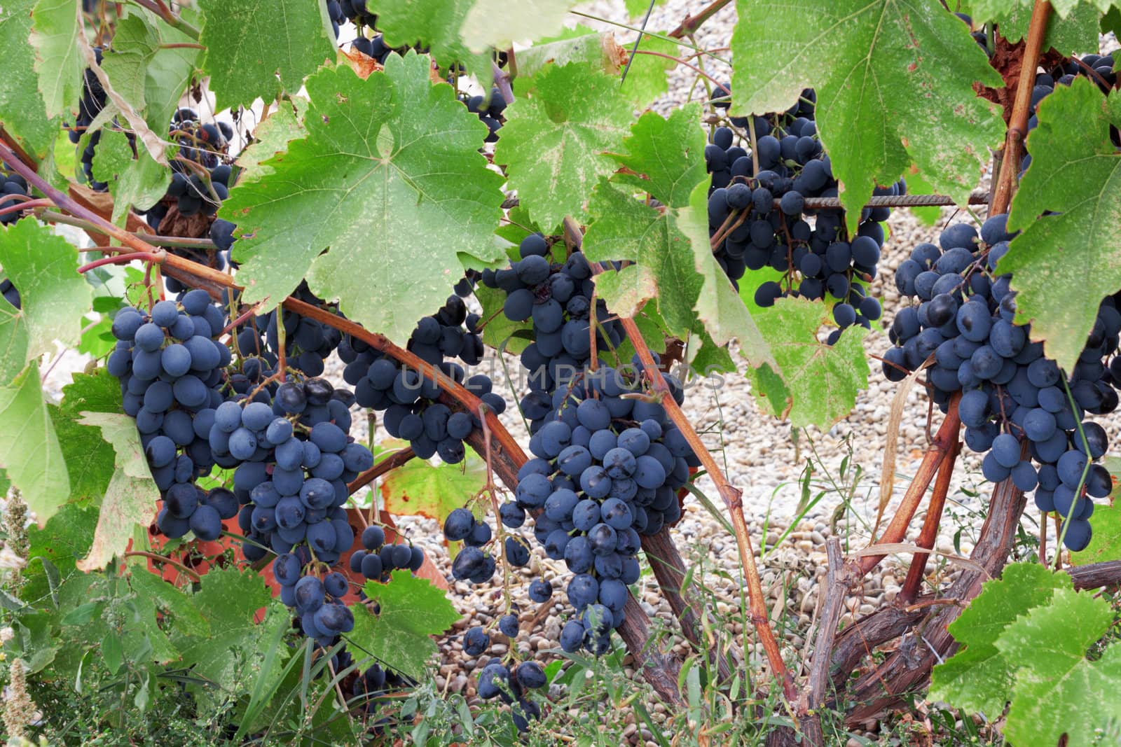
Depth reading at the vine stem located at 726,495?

757 mm

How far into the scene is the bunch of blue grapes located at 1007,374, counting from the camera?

764 mm

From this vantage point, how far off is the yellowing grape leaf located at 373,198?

789 mm

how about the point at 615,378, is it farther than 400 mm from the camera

yes

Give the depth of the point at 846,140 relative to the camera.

757 mm

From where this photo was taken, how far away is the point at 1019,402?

765 mm

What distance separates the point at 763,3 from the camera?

729 mm

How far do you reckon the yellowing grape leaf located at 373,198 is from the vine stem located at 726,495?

254 mm

